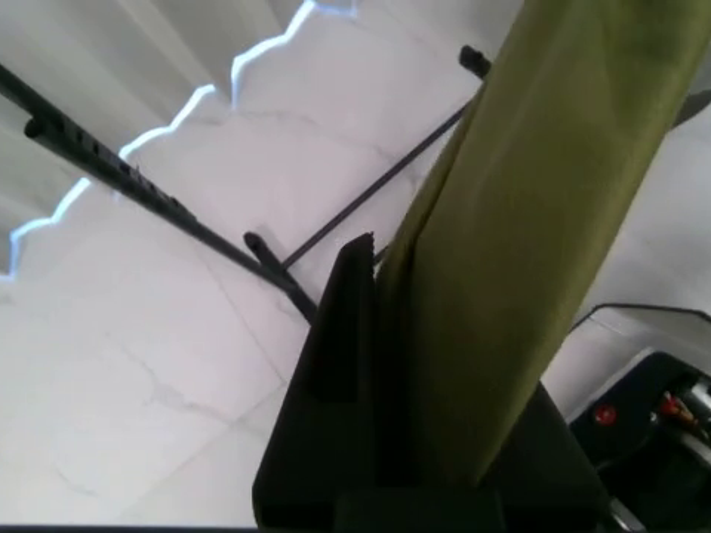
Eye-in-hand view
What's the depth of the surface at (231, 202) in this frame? 125.5 centimetres.
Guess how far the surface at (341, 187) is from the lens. 119.5 centimetres.
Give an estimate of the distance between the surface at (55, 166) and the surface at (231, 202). 47.0 centimetres.
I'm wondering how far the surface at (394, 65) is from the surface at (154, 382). 100.9 centimetres.
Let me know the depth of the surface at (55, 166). 124.2 centimetres.
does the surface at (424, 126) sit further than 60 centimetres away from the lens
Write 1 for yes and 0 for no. 1
